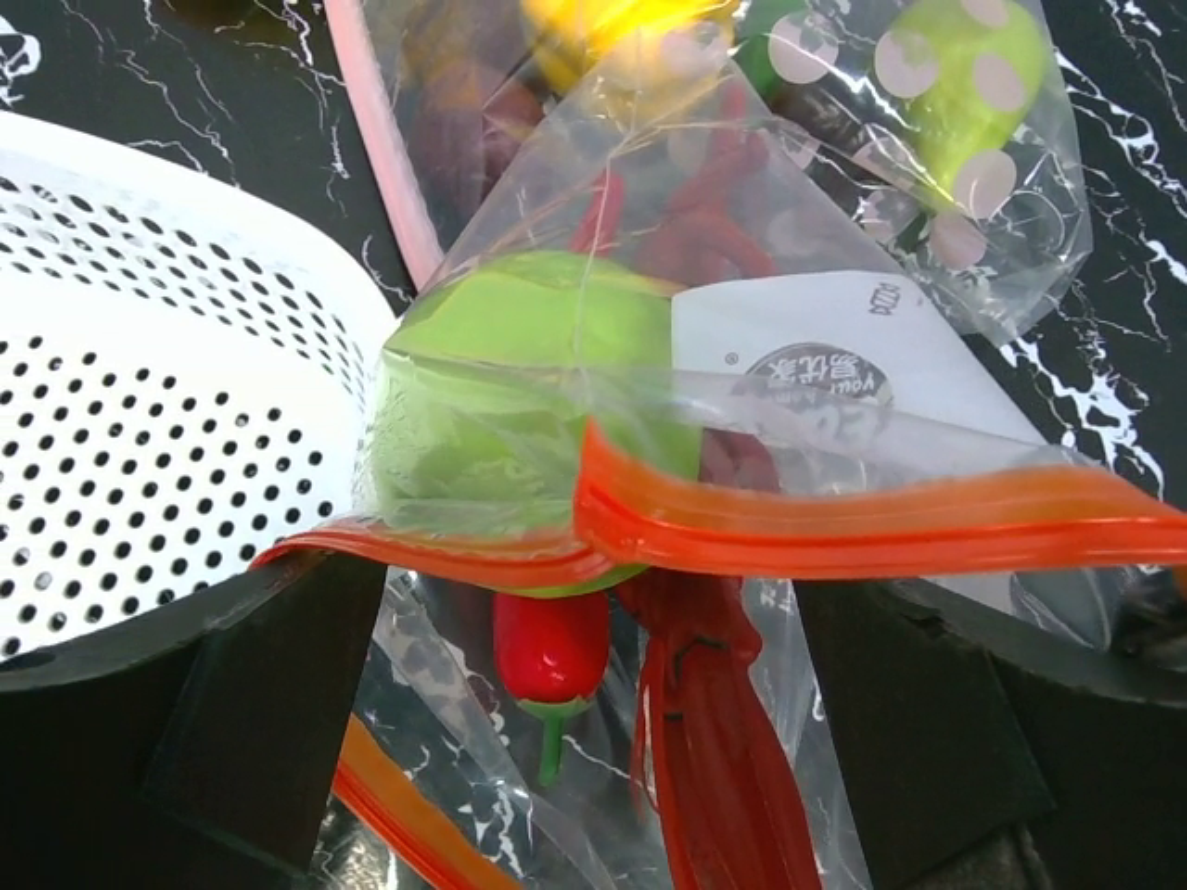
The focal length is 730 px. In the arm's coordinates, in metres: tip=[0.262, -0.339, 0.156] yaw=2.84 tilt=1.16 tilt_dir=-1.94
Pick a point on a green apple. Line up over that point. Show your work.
Green apple: at (520, 418)
Where the gripper would land: (586, 545)
Gap right in the picture: about -0.016 m
Gap up in the picture: about 0.015 m
Picture right, in the arm's axes = (cos(yaw), sin(yaw)) = (cos(2.84), sin(2.84)) = (-0.955, 0.297)
Picture up, in the arm's axes = (-sin(yaw), cos(yaw)) = (-0.297, -0.955)
Move = gap right * picture right + gap up * picture up = -0.016 * (-0.955, 0.297) + 0.015 * (-0.297, -0.955) = (0.011, -0.019) m
New position = tip + move = (0.262, -0.339) + (0.011, -0.019) = (0.273, -0.358) m
Distance to move = sqrt(0.011^2 + (-0.019)^2) = 0.022 m
Lined up already (within 0.02 m)? 0.022 >= 0.02, so no
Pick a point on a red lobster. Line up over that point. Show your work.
Red lobster: at (714, 761)
Where the gripper would land: (586, 545)
Gap right in the picture: about 0.029 m
Gap up in the picture: about -0.043 m
Picture right, in the arm's axes = (cos(yaw), sin(yaw)) = (cos(2.84), sin(2.84)) = (-0.955, 0.297)
Picture up, in the arm's axes = (-sin(yaw), cos(yaw)) = (-0.297, -0.955)
Move = gap right * picture right + gap up * picture up = 0.029 * (-0.955, 0.297) + (-0.043) * (-0.297, -0.955) = (-0.015, 0.050) m
New position = tip + move = (0.262, -0.339) + (-0.015, 0.050) = (0.247, -0.289) m
Distance to move = sqrt((-0.015)^2 + 0.050^2) = 0.052 m
Lined up already (within 0.02 m)? 0.052 >= 0.02, so no
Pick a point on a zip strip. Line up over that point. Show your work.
Zip strip: at (835, 520)
Where the gripper would land: (586, 545)
Gap right in the picture: about 0.018 m
Gap up in the picture: about -0.008 m (measured in the arm's xy plane; from this camera angle, the point appears above the landing spot)
Picture right, in the arm's axes = (cos(yaw), sin(yaw)) = (cos(2.84), sin(2.84)) = (-0.955, 0.297)
Picture up, in the arm's axes = (-sin(yaw), cos(yaw)) = (-0.297, -0.955)
Move = gap right * picture right + gap up * picture up = 0.018 * (-0.955, 0.297) + (-0.008) * (-0.297, -0.955) = (-0.015, 0.013) m
New position = tip + move = (0.262, -0.339) + (-0.015, 0.013) = (0.247, -0.326) m
Distance to move = sqrt((-0.015)^2 + 0.013^2) = 0.01985 m
Lined up already (within 0.02 m)? 0.01985 < 0.02, so yes
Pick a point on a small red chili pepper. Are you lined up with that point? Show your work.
Small red chili pepper: at (551, 649)
Where the gripper would land: (586, 545)
Gap right in the picture: about -0.003 m
Gap up in the picture: about -0.020 m
Picture right, in the arm's axes = (cos(yaw), sin(yaw)) = (cos(2.84), sin(2.84)) = (-0.955, 0.297)
Picture up, in the arm's axes = (-sin(yaw), cos(yaw)) = (-0.297, -0.955)
Move = gap right * picture right + gap up * picture up = -0.003 * (-0.955, 0.297) + (-0.020) * (-0.297, -0.955) = (0.009, 0.018) m
New position = tip + move = (0.262, -0.339) + (0.009, 0.018) = (0.271, -0.321) m
Distance to move = sqrt(0.009^2 + 0.018^2) = 0.02012 m
Lined up (within 0.02 m)? 0.02012 >= 0.02, so no
